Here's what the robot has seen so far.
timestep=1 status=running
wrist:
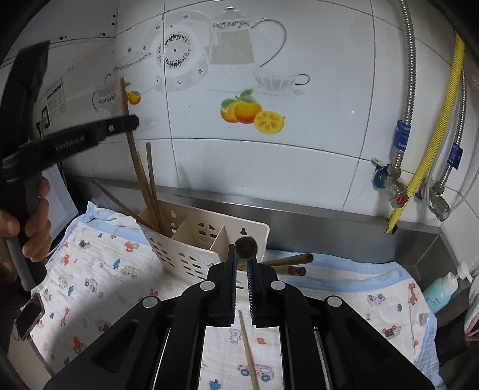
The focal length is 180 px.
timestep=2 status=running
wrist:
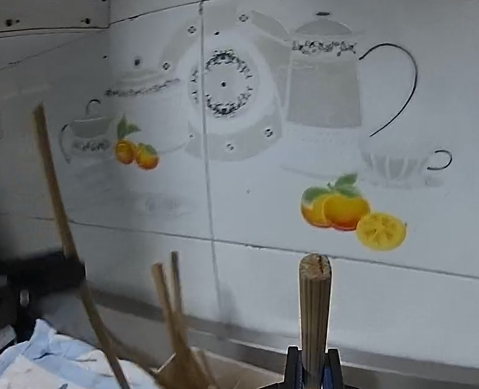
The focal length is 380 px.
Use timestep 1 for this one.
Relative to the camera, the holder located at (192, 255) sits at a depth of 23.3 cm.
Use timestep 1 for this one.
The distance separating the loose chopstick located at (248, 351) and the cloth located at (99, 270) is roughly 36.3 cm.
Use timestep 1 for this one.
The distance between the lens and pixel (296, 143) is 26.7 cm.
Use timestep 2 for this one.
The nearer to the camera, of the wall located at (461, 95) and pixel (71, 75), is the wall located at (461, 95).
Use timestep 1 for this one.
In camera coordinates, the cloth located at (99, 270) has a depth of 31.8 cm.
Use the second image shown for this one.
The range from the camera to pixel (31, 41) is 34.9 cm.
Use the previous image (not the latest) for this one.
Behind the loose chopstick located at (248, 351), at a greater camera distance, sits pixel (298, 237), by 12.6 cm.
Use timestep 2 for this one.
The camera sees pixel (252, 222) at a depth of 38.1 cm.
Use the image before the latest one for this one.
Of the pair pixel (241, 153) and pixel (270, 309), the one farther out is pixel (241, 153).
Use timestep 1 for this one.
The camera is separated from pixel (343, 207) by 31.0 cm.
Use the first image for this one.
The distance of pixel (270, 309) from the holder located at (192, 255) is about 18.2 cm.
